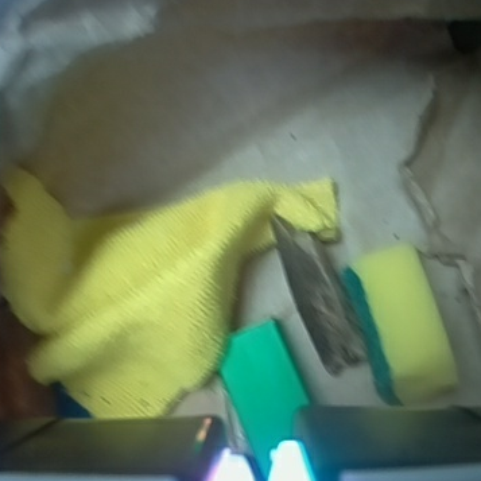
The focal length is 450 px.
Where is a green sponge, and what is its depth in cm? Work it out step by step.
Position in the image: (411, 357)
Edge pixels: (377, 252), (422, 396)
Size in the image = √((422 − 377)² + (396 − 252)²) = 151 px
True size ≈ 5.4 cm
Depth = focal length × true size ÷ size in the image = 450 × 5.4 ÷ 151 = 16.1 cm
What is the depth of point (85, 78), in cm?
14.9
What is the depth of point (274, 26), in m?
0.163
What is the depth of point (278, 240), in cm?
18.0
